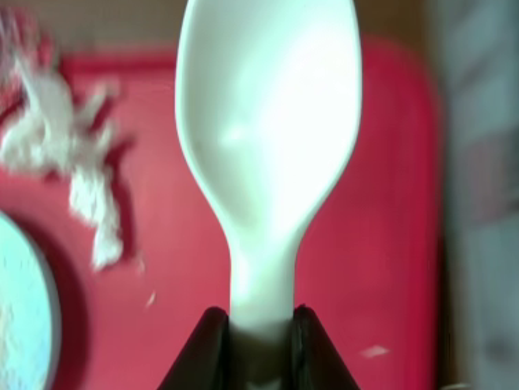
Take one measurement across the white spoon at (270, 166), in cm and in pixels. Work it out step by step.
True span ≈ 3.4 cm
Edges: (190, 166), (344, 166)
Span in the image = 344 - 190 = 154 px
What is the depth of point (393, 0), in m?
0.28
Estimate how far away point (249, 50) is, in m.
0.12
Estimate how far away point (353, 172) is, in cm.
26.5
